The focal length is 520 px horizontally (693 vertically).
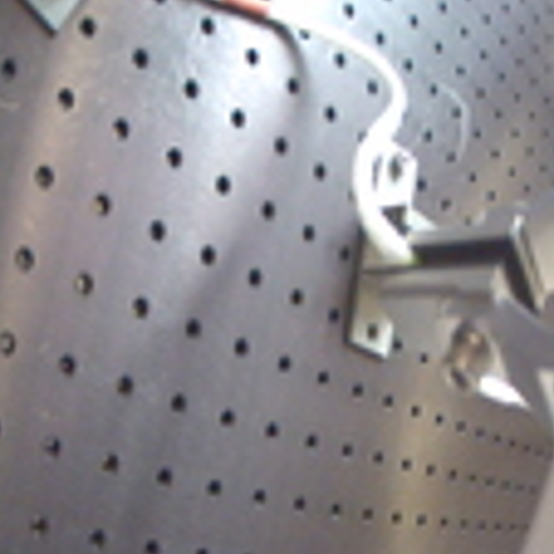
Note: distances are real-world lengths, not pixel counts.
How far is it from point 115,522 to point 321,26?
194 millimetres

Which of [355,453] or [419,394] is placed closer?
[355,453]

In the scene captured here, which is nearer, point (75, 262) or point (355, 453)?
point (75, 262)

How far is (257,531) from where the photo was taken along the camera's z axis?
23.2 cm

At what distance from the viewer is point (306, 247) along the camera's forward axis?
9.79 inches

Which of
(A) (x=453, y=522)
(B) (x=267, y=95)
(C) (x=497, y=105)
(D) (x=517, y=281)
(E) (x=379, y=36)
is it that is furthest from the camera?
(C) (x=497, y=105)

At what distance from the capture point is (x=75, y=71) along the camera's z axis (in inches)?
7.33

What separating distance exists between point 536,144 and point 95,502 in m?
0.376

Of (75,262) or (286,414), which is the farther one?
(286,414)

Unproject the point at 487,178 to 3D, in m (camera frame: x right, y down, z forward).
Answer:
(0.147, -0.052, 0.337)

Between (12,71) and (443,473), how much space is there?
292mm

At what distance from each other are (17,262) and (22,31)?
0.066m

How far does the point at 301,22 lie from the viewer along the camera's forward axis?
238 millimetres

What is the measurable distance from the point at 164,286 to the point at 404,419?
155mm

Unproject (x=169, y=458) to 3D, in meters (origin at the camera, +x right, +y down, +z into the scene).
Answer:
(-0.045, 0.057, 0.208)

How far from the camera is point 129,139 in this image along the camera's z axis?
200mm

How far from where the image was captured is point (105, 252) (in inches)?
7.64

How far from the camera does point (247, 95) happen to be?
9.08 inches

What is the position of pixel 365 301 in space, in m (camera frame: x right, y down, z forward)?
(0.046, 0.010, 0.265)

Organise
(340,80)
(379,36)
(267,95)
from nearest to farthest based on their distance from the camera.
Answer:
1. (267,95)
2. (340,80)
3. (379,36)

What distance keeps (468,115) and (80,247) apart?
0.257 m

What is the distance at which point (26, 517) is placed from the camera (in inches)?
6.85

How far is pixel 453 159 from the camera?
12.48 inches
